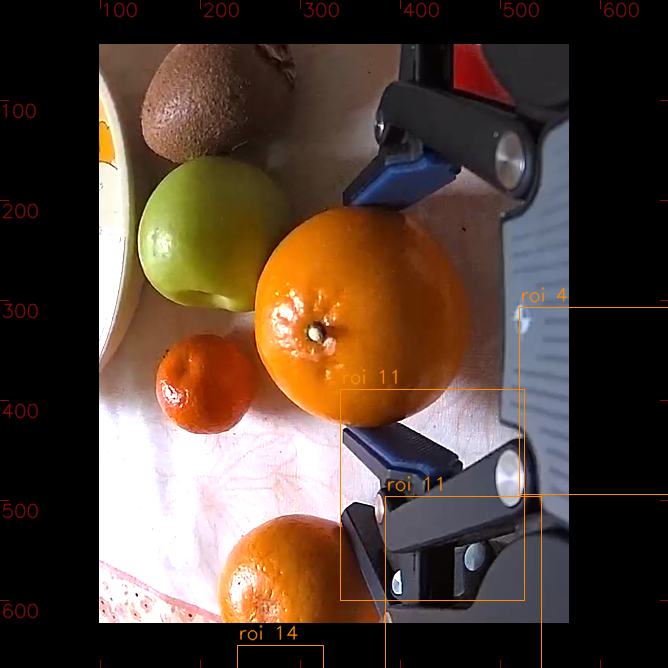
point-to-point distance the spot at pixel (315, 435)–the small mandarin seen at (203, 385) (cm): 4.7
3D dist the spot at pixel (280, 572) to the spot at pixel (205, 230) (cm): 10.9
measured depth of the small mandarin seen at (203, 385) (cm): 18.7
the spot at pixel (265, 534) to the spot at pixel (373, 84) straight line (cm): 15.6
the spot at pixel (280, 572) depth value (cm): 15.7
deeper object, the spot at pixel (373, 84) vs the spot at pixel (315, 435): spot at pixel (315, 435)
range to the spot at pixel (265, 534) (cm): 16.9
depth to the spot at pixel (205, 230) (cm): 15.9
